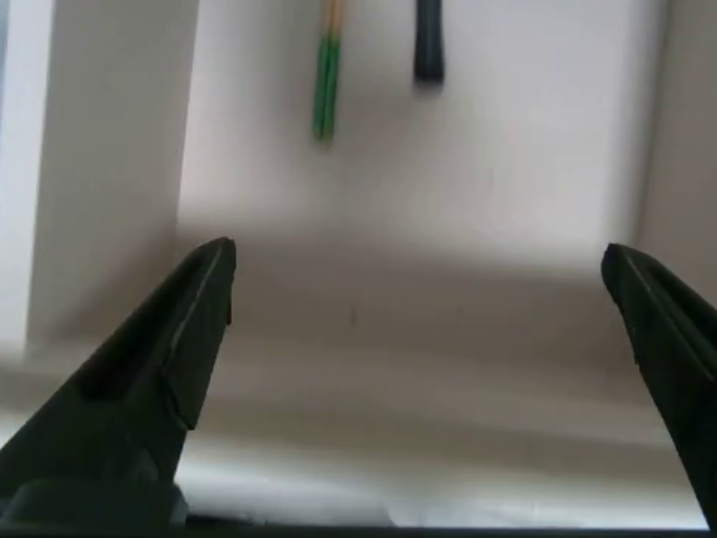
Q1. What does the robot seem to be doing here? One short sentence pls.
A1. The open gripper seems to be reaching into a pale drawer or box to pick up one of the thin items inside.

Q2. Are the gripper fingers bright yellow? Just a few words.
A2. No, they're black.

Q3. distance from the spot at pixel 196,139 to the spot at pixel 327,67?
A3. ~10.4 cm

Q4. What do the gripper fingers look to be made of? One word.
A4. Plastic

